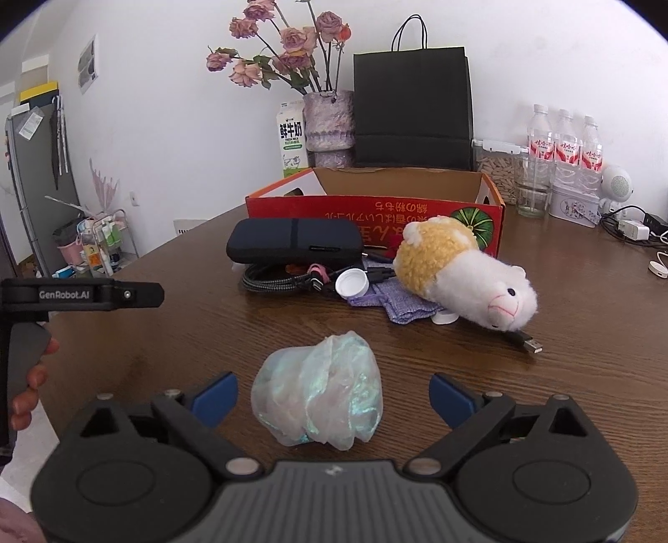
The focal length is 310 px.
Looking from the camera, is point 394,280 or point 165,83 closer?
point 394,280

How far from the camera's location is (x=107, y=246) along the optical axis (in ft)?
4.547

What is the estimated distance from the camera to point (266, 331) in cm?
26.2

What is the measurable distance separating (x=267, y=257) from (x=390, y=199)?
0.150 m

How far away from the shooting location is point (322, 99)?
0.593m

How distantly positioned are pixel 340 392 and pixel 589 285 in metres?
0.334

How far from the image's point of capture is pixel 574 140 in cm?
43.9

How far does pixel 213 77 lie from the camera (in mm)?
811

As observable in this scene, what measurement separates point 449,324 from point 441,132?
473mm

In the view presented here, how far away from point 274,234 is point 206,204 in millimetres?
998

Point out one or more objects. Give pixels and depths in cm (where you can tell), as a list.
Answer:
- purple cloth (395, 299): 26.0 cm
- plush hamster (458, 274): 21.1 cm
- red cardboard box (376, 209): 34.4 cm
- crumpled clear plastic bag (318, 394)
- glass (532, 197)
- braided cable (275, 281)

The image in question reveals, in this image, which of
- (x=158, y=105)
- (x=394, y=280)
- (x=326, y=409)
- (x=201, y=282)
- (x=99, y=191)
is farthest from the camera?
(x=99, y=191)

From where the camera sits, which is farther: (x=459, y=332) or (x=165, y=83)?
(x=165, y=83)

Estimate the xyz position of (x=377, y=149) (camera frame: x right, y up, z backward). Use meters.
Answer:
(0.093, 0.335, -0.618)

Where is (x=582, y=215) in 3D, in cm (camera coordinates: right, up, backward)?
(47.6, 16.7, -43.9)

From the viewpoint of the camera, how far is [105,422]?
0.065 meters

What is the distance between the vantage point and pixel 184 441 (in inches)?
2.46

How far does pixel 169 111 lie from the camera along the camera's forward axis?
0.973 metres
